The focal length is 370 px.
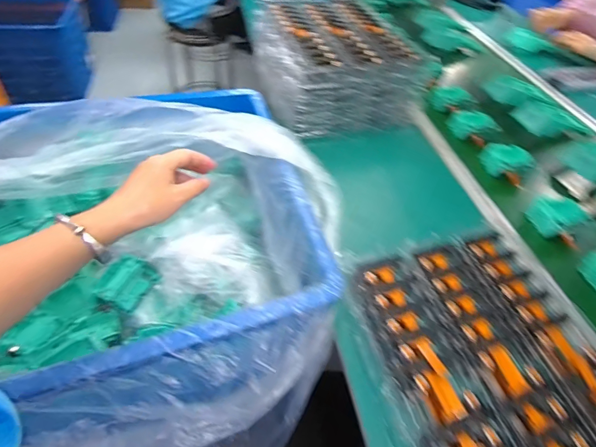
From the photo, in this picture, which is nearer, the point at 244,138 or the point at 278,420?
the point at 278,420

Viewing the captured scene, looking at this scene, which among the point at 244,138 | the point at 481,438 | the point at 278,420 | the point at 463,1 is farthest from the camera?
the point at 463,1

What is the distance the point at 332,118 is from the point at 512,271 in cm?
40.9

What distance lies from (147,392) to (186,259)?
0.26m

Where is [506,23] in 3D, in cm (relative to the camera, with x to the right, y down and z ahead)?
(86.4, -82.5, 139.7)

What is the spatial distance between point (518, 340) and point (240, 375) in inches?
12.66

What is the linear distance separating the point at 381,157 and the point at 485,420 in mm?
531

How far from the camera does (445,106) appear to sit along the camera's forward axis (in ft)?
2.73

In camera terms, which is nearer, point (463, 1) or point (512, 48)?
point (512, 48)

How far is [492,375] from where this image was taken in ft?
1.37

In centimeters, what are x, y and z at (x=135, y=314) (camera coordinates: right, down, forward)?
(-24.3, 13.4, 59.5)

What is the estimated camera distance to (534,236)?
616 millimetres

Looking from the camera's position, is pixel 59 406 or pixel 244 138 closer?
pixel 59 406

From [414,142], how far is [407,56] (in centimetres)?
17.7

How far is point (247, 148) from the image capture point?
1.939ft

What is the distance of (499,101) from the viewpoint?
0.85 meters

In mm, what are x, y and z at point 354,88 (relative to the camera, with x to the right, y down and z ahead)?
(107, -255, 663)

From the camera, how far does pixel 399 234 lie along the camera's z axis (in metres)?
0.81

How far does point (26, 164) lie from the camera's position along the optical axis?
54.8 centimetres

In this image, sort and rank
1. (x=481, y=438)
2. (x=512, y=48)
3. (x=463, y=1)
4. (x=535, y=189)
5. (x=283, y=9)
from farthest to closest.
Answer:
(x=463, y=1), (x=512, y=48), (x=283, y=9), (x=535, y=189), (x=481, y=438)

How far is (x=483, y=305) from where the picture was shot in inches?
18.38

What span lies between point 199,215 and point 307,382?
340mm

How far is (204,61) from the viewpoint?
2.03 metres
